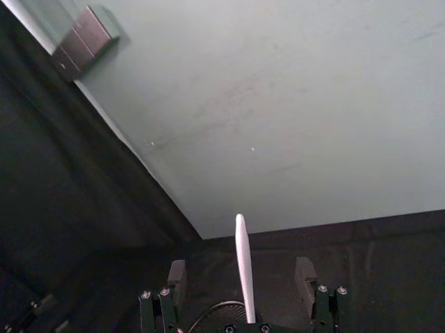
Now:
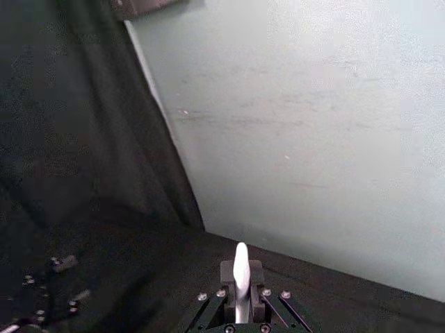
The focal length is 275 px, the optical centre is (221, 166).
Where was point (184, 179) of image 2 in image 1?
[174, 208]
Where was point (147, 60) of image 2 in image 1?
[104, 108]
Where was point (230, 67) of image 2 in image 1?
[172, 85]
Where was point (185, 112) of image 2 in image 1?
[152, 143]
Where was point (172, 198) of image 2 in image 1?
[168, 231]
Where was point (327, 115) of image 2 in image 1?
[269, 93]
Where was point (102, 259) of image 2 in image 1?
[97, 303]
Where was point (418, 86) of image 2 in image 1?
[330, 34]
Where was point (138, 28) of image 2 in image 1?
[87, 83]
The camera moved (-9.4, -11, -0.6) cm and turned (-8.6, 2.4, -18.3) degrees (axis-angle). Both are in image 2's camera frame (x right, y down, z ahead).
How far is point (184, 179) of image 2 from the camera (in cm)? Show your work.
Match in image 1: (174, 208)
Lens distortion: small
With the camera's turn undone = (174, 208) rotated by (8.6, -2.4, 18.3) degrees = (158, 149)
Parallax in y = 149 − 179 = -30 px
Pixels from centre = 149 − 166 = -17 px
Depth = (focal length × move down − pixels from centre × move ahead) ÷ parallax = (275 × (-11) − (-17) × (-0.6)) ÷ (-30) = (-3025 − 10.2) ÷ (-30) = -3035.2 ÷ (-30) = 101.2 cm
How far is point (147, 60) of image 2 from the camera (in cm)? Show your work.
Match in image 1: (104, 108)
Lens distortion: small
With the camera's turn undone = (104, 108) rotated by (8.6, -2.4, 18.3) degrees = (116, 23)
Parallax in y = 23 − 60 = -37 px
Pixels from centre = 23 − 166 = -143 px
Depth = (focal length × move down − pixels from centre × move ahead) ÷ parallax = (275 × (-11) − (-143) × (-0.6)) ÷ (-37) = (-3025 − 85.8) ÷ (-37) = -3110.8 ÷ (-37) = 84.1 cm
